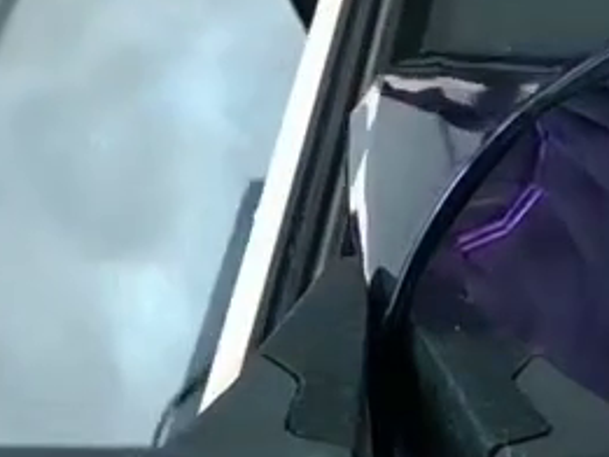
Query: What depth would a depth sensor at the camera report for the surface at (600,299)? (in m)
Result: 0.13 meters
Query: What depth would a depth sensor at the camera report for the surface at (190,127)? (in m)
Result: 1.56 meters
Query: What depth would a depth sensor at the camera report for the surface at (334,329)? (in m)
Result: 0.08 meters
